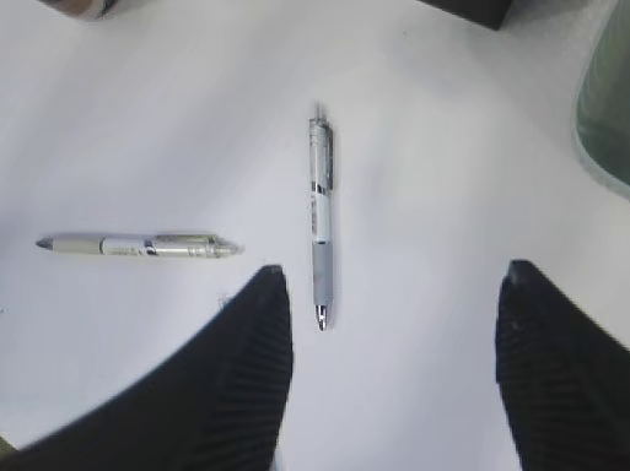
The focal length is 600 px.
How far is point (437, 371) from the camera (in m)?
0.372
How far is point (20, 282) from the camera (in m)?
0.439
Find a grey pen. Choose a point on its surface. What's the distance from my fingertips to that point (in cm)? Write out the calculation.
Where the fingertips would meet: at (389, 280), depth ≈ 12.1 cm
Grey pen: at (321, 134), depth ≈ 40.6 cm
Ahead = object depth − fingertip depth = 40.6 − 12.1 = 28.5 cm
Right of the fingertips ≈ -4.9 cm
Down from the fingertips ≈ -3.9 cm
Total distance = √(ahead² + right² + down²) = √(28.5² + (-4.9)² + (-3.9)²) = 29.2 cm
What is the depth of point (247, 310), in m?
0.096
